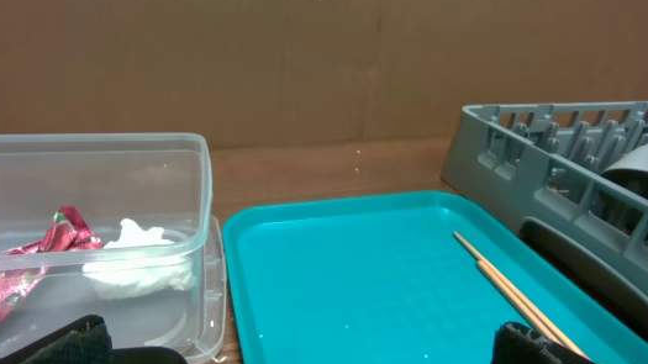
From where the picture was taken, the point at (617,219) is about 0.38m away.
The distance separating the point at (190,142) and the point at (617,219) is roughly 0.40m.
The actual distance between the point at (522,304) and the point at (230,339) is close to 0.25m.
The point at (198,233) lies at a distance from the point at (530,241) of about 0.38m.
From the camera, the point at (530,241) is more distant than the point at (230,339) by 0.16m.
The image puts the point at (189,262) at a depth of 0.23m.
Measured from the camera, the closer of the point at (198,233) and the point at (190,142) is the point at (198,233).
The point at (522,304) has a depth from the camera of 0.36m.
